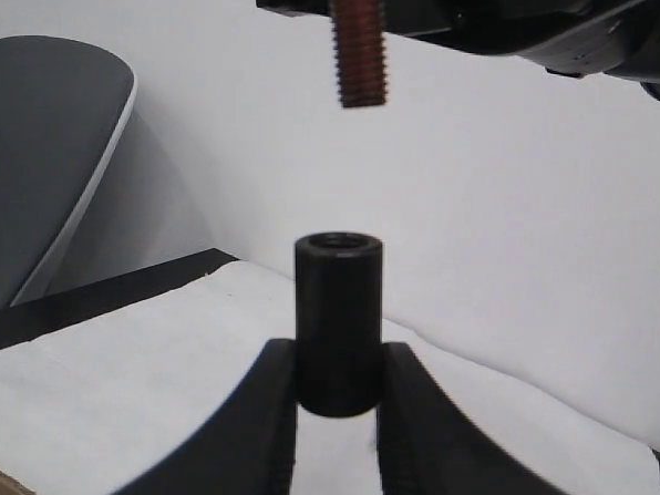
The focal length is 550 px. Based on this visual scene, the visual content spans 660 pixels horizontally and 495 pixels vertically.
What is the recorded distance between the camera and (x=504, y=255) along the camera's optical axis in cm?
64.7

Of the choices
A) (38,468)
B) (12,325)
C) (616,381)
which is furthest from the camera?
(616,381)

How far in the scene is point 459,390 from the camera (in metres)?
0.63

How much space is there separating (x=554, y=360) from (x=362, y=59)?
0.64 meters

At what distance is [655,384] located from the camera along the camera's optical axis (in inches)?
24.06

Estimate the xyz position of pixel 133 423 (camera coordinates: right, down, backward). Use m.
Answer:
(-0.158, 0.141, -0.450)

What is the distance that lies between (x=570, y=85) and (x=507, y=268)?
0.21m

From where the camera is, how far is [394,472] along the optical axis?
0.10m

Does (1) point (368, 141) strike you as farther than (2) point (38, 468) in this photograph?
Yes

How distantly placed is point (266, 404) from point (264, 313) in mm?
607

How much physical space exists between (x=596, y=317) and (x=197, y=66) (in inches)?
23.67

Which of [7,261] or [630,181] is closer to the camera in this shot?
[630,181]

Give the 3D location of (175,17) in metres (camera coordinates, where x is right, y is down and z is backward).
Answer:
(-0.214, -0.319, -0.749)

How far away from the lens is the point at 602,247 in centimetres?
59.8

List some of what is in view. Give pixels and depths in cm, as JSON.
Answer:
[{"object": "sleeve", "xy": [340, 323], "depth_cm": 10.5}]

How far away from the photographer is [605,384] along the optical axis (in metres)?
0.64

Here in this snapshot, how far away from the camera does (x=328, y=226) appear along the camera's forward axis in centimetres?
74.6

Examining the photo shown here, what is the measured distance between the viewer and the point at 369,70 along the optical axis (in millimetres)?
93
